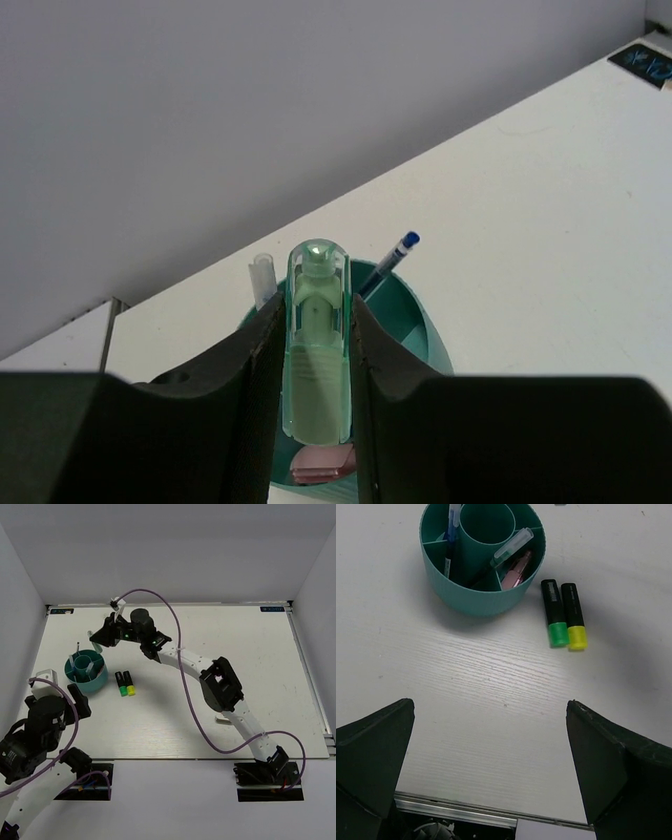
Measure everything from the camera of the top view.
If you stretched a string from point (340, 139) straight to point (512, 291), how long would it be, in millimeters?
262
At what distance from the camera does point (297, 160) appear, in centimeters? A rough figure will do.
48
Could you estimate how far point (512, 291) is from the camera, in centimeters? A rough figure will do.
32
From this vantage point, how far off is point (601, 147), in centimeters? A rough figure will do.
36
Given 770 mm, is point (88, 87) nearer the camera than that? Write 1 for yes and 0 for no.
1
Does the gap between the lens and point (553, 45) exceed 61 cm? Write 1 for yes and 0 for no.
0
